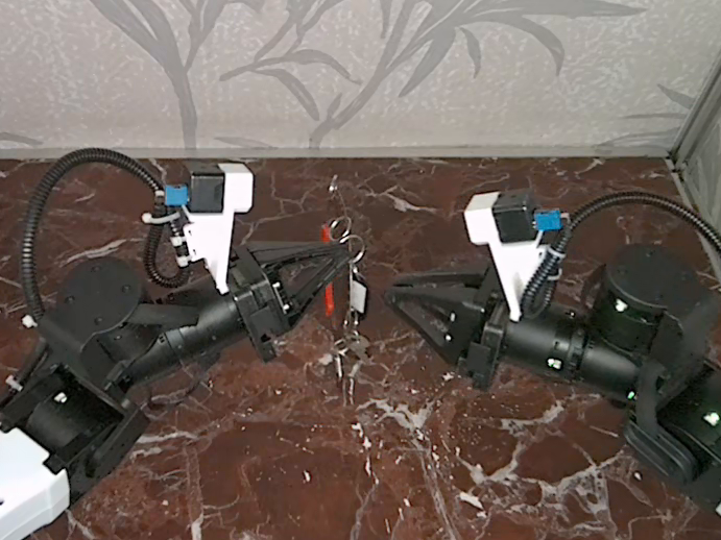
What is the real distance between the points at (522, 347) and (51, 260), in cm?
74.2
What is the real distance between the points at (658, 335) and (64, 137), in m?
1.003
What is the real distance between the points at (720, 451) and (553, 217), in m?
0.183
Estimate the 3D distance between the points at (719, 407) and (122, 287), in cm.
40.8
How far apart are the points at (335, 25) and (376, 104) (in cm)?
16.5
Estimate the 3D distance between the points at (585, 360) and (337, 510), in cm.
42.5
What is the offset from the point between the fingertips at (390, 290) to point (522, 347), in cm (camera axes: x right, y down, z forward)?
9.1, 3.8, -6.1
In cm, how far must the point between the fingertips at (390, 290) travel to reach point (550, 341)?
13.3
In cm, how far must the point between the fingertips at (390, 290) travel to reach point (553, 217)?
15.2
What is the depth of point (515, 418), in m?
0.952
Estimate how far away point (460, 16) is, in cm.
109.6
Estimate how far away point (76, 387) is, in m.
0.564
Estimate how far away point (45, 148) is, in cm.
127.7
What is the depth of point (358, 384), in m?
0.982
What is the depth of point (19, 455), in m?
0.514
